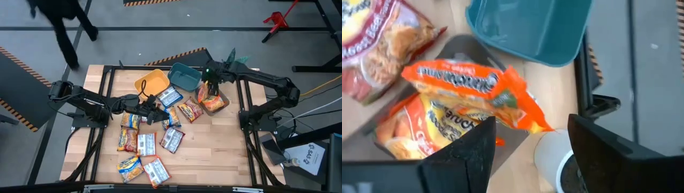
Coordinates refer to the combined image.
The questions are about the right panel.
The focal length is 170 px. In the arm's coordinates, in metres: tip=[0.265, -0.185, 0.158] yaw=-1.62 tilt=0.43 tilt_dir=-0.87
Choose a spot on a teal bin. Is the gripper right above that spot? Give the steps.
Teal bin: pixel (529, 26)
Spot straight below the gripper: (485, 101)
Offset right in the image: about 0.071 m
Offset up in the image: about 0.118 m
Image right, in the arm's axes = (cos(yaw), sin(yaw)) = (cos(-1.62), sin(-1.62)) = (-0.049, -0.999)
Image up, in the arm's axes = (-sin(yaw), cos(yaw)) = (0.999, -0.049)
Move = offset right * image right + offset up * image up = 0.071 * (-0.049, -0.999) + 0.118 * (0.999, -0.049) = (0.114, -0.077) m
Target = tip + move = (0.265, -0.185) + (0.114, -0.077) = (0.379, -0.262) m
Distance to move = sqrt(0.114^2 + (-0.077)^2) = 0.138 m
Lined up (within 0.02 m)? 0.138 >= 0.02, so no
